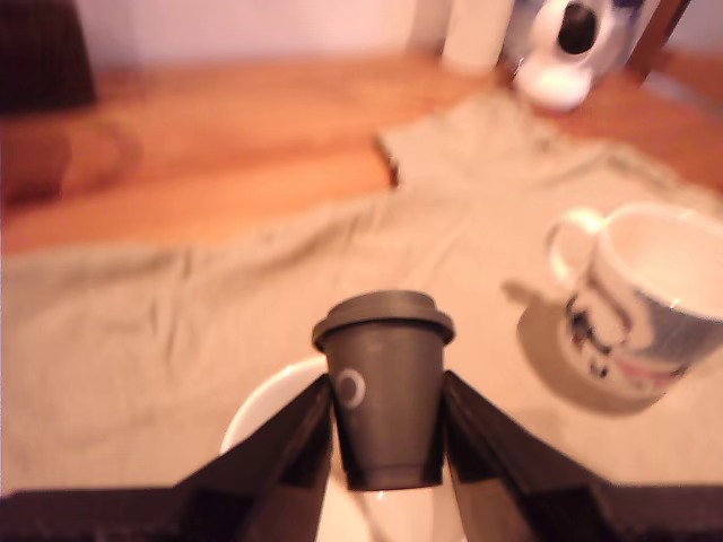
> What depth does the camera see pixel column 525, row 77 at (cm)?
About 57.7 cm.
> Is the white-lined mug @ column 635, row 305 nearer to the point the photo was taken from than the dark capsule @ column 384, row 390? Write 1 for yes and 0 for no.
0
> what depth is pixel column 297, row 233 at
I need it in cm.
About 34.1 cm.
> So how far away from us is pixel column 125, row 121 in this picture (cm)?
About 44.7 cm.
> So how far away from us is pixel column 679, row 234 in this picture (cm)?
About 28.6 cm.
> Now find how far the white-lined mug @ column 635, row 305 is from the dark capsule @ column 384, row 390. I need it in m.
About 0.182 m.
